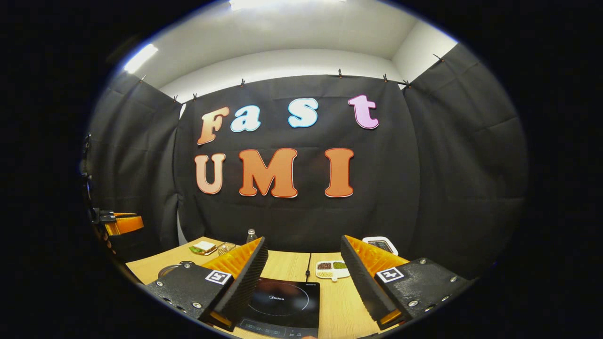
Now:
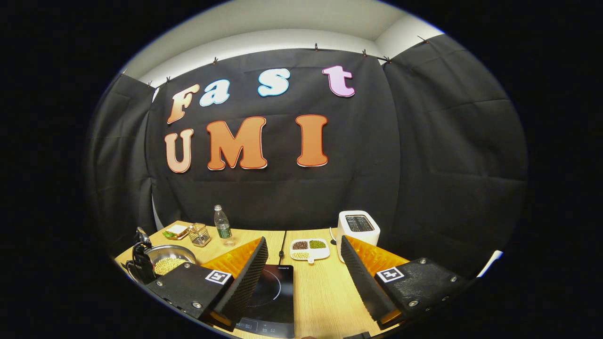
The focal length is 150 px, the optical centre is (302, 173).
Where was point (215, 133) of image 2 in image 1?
[248, 161]
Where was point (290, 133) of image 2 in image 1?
[319, 165]
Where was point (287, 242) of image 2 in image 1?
[312, 263]
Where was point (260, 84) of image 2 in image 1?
[290, 115]
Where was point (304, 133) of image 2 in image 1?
[332, 166]
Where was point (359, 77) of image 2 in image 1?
[382, 107]
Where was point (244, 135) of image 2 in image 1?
[276, 166]
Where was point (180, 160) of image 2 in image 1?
[210, 182]
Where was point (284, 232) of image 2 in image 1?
[309, 254]
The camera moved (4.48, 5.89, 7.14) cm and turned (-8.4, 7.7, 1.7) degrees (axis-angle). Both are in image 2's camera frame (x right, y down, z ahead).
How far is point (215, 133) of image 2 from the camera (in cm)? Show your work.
Match in image 1: (248, 161)
Lens distortion: too large to triangulate
Depth ≈ 71.2 cm
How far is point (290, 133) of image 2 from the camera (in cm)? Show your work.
Match in image 1: (319, 165)
Lens distortion: too large to triangulate
Depth ≈ 74.4 cm
